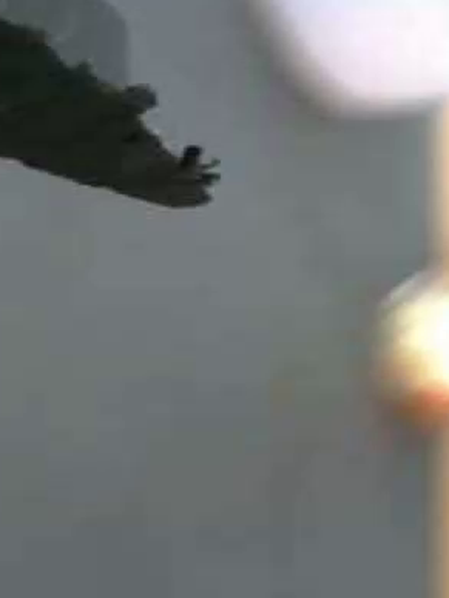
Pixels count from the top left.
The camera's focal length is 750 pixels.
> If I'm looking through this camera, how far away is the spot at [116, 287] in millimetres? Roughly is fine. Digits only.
321
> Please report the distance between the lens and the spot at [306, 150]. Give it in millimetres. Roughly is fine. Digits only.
485
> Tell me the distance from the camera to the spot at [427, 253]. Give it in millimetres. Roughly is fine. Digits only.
617
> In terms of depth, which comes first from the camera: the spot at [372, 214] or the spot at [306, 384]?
spot at [306, 384]
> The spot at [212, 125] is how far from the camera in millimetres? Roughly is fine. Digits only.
408
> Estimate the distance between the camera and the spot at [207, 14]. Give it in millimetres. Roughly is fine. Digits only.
430
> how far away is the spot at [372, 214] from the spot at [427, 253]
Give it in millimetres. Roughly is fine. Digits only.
86
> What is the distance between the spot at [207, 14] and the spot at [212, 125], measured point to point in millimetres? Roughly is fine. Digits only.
63
